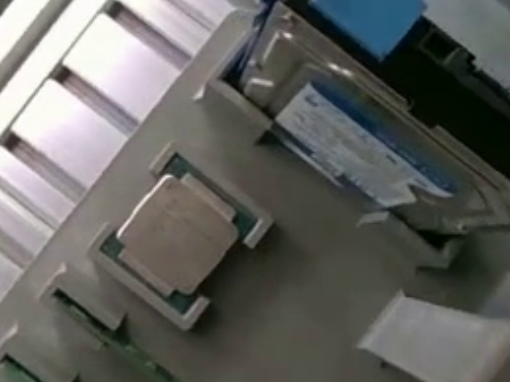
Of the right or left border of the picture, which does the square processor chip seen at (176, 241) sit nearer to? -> Left
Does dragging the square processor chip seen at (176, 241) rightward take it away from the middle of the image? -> No
